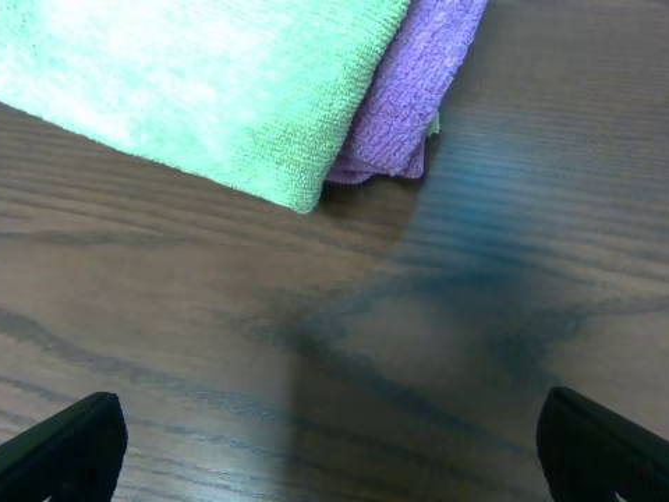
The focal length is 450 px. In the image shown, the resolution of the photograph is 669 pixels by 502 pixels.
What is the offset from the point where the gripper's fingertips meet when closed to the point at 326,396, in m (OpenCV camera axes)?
(0.000, 0.028, 0.096)

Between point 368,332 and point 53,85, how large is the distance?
0.155 metres

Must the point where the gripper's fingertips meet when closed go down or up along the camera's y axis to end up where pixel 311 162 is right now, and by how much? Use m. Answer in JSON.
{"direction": "up", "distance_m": 0.065}

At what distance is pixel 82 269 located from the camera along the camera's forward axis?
22.1 cm

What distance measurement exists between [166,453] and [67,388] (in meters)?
0.057

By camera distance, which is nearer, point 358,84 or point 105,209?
point 358,84

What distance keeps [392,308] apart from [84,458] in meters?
0.144

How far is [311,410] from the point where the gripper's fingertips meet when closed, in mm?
100

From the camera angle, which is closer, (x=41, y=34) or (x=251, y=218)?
(x=41, y=34)

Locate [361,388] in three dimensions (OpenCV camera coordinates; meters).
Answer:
(0.011, 0.058, 0.191)

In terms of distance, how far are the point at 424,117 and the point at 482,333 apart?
9.5 cm

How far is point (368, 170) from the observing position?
19.5cm

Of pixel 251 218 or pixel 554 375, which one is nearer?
pixel 554 375

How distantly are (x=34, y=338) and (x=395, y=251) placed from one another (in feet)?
0.577

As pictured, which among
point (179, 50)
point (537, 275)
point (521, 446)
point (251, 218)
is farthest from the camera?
point (251, 218)

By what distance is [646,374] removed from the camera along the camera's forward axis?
0.187m

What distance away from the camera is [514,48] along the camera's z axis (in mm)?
261

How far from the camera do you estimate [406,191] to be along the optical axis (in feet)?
0.747

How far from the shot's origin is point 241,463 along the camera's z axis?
0.182m

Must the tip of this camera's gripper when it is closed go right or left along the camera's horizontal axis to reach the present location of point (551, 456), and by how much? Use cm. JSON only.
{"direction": "right", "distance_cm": 4.7}

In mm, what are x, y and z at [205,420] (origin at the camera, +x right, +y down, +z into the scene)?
(-55, 72, 190)

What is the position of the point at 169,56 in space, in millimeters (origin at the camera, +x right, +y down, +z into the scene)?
(-57, -66, 153)

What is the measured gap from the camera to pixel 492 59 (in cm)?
25.9

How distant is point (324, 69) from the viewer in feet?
0.481

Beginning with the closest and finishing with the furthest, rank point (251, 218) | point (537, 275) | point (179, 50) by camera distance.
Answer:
point (179, 50)
point (537, 275)
point (251, 218)

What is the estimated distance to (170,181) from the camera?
0.239m
